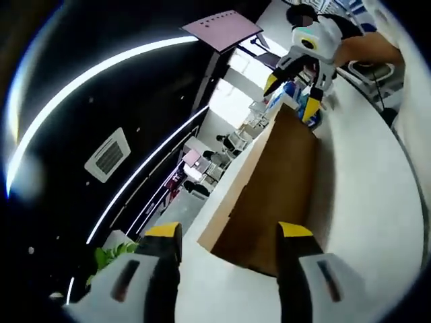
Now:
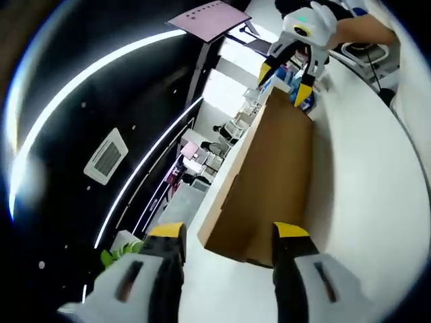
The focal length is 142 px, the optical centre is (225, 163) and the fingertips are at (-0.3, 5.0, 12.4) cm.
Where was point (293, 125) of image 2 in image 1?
[298, 141]
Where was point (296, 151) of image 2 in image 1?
[300, 166]
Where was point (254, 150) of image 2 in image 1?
[262, 163]
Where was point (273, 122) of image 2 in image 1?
[282, 138]
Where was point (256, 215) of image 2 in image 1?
[259, 224]
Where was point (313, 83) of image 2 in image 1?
[321, 98]
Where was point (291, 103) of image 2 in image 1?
[299, 120]
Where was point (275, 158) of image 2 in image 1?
[280, 172]
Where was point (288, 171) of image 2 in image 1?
[292, 184]
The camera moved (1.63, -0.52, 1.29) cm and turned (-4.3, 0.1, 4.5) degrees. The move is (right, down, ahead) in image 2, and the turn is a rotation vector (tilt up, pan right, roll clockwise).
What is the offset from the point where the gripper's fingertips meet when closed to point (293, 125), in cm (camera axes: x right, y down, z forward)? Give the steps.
In image 1: (298, 141)
Lens distortion: too large to triangulate
Depth by eye: about 21.2 cm
Right of the camera: about 11.3 cm
Down from the camera: about -6.3 cm
Offset = (right, down, depth) - fingertips = (11.3, -6.3, 21.2) - (-0.3, 5.0, 12.4) = (11.6, -11.3, 8.8) cm
Is that point where the fingertips would close? no
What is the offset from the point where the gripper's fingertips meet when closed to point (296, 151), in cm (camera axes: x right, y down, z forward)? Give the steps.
In image 1: (300, 166)
Lens distortion: small
With the camera's turn undone = (300, 166) rotated by (4.3, -0.1, -4.5) degrees = (299, 149)
Shift in x = 299 - 296 = 3 px, too small to triangulate
Depth by eye: about 19.3 cm
Right of the camera: about 10.6 cm
Down from the camera: about -1.8 cm
Offset = (right, down, depth) - fingertips = (10.6, -1.8, 19.3) - (-0.3, 5.0, 12.4) = (10.9, -6.8, 6.9) cm
Is that point where the fingertips would close? no
